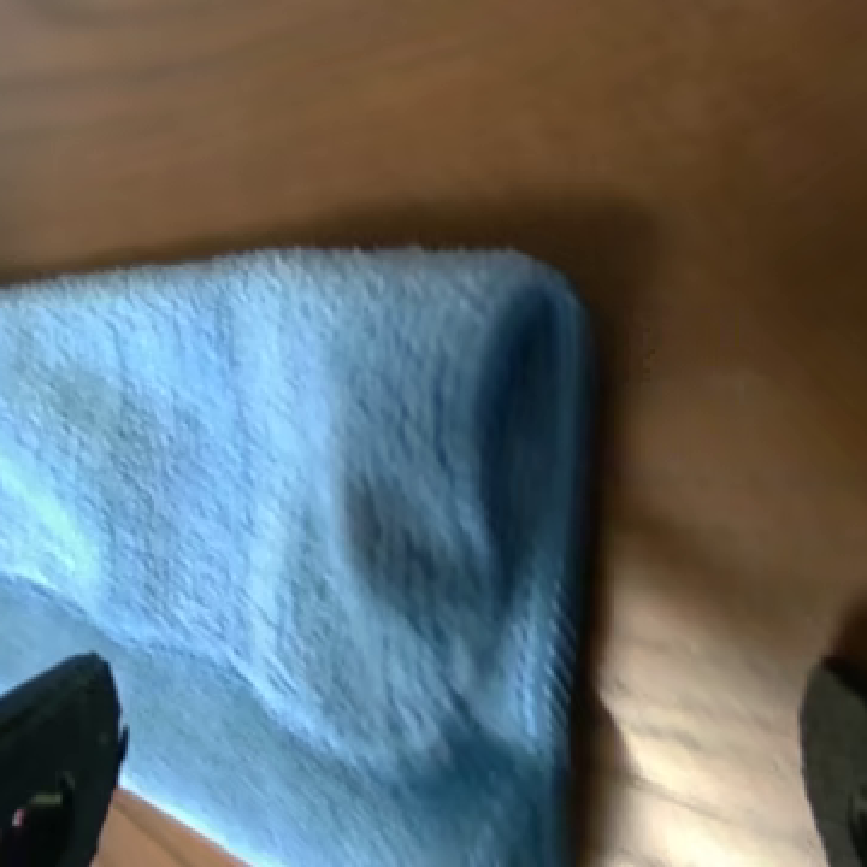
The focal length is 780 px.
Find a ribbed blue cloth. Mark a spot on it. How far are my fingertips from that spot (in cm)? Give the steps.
Where the fingertips would meet: at (451, 716), depth ~ 9.5 cm
Ribbed blue cloth: at (222, 468), depth ~ 14.8 cm
Ahead = object depth - fingertip depth = 14.8 - 9.5 = 5.3 cm
Right of the fingertips ~ -4.3 cm
Down from the fingertips ~ -2.7 cm
Distance = sqrt(ahead**2 + right**2 + down**2) = sqrt(5.3**2 + (-4.3)**2 + (-2.7)**2) = 7.3 cm
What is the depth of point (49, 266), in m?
0.21
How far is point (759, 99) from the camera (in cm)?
9.9
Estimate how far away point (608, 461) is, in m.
0.11
